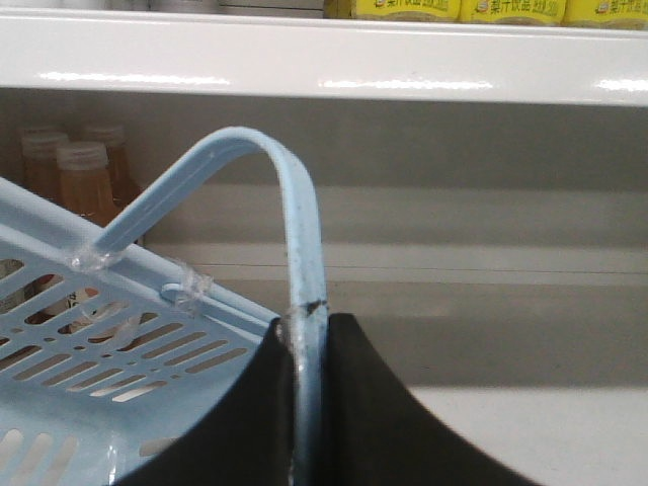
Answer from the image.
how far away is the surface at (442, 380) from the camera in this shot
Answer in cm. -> 46.5
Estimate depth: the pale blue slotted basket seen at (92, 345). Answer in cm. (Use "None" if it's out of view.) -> 25.4
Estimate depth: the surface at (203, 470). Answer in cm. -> 6.0
